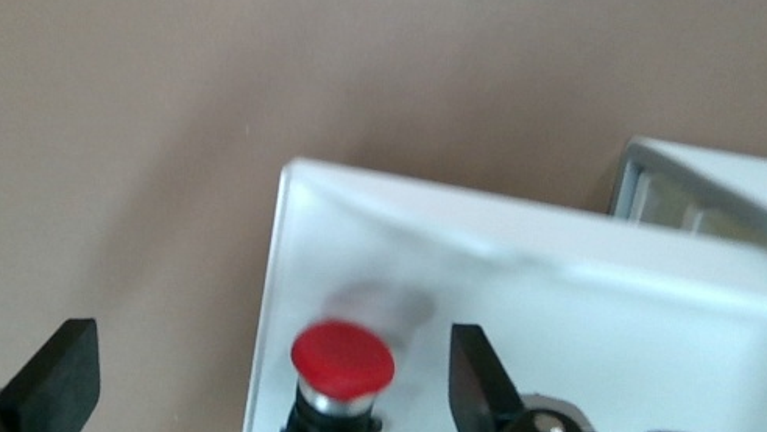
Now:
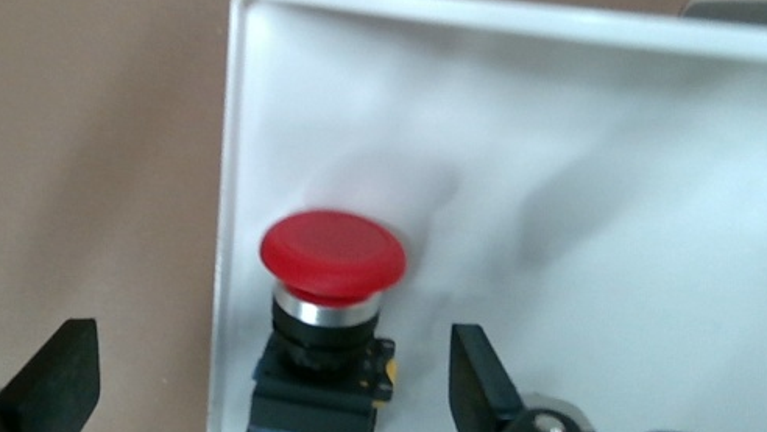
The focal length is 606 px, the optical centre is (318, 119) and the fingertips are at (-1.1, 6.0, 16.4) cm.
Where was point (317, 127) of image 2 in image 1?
[337, 264]
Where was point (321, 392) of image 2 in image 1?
out of view
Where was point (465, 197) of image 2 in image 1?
[440, 320]
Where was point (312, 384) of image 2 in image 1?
out of view
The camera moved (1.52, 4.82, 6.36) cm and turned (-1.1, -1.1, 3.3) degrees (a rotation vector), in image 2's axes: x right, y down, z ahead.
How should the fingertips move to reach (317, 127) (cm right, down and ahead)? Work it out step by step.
In image 1: (337, 264)
Lens distortion: small
Without the rotation = (337, 264) rotated by (1.1, 1.1, -3.3) degrees = (356, 250)
Shift in y = 250 − 127 = 123 px
Pixels from centre = 250 − 119 = 131 px
Depth = (focal length × move down − pixels from centre × move ahead) ÷ shift = (606 × 4.82 − 131 × 6.36) ÷ 123 = (2920.92 − 833.16) ÷ 123 = 2087.76 ÷ 123 = 17.0 cm
Right of the camera = (x − centre x) × depth ÷ focal length = (317 − 318) × 17.0 ÷ 606 = 0.0 cm
Down from the camera = (y − centre y) × depth ÷ focal length = (127 − 119) × 17.0 ÷ 606 = 0.2 cm
Offset = (right, down, depth) − fingertips = (0.0, 0.2, 17.0) − (-1.1, 6.0, 16.4) = (1.1, -5.8, 0.6) cm
Is that point where the fingertips would close? no
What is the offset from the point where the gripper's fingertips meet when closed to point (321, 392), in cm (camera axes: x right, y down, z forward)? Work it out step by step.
In image 1: out of view, so can't triangulate
Estimated depth ≈ 16.4 cm
Right of the camera = (x − centre x) × depth ÷ focal length = (321 − 318) × 16.4 ÷ 606 = 0.1 cm
Down from the camera = (y − centre y) × depth ÷ focal length = (392 − 119) × 16.4 ÷ 606 = 7.4 cm
Offset = (right, down, depth) − fingertips = (0.1, 7.4, 16.4) − (-1.1, 6.0, 16.4) = (1.2, 1.4, 0.0) cm
Is that point where the fingertips would close? maybe
